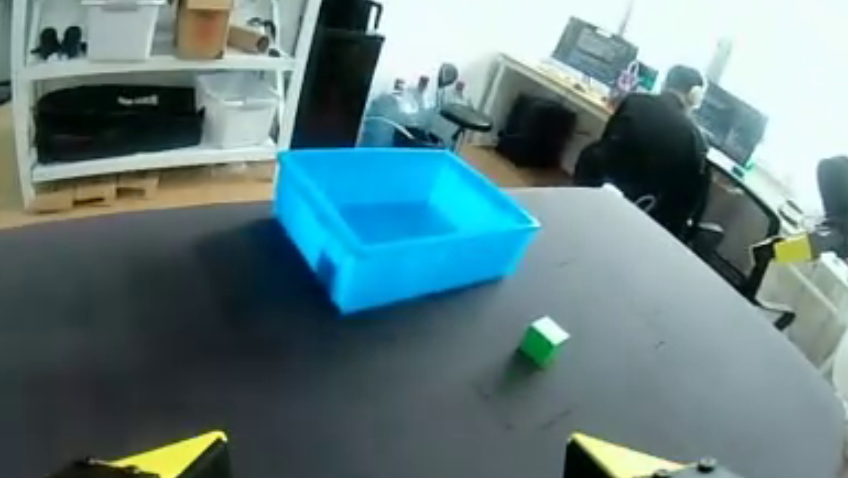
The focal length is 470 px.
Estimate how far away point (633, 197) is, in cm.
176.9
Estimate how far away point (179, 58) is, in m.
1.39
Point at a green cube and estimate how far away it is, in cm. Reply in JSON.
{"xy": [542, 340], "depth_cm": 39.3}
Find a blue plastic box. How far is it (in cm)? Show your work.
Position in the image: (390, 223)
Edge pixels: (288, 232), (539, 223)
Apparent size = sqrt((539 - 288)^2 + (232 - 223)^2) = 251 px
True size: about 25.5 cm
Depth = focal length * true size / apparent size = 470 * 25.5 / 251 = 47.7 cm
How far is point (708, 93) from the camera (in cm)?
214.4
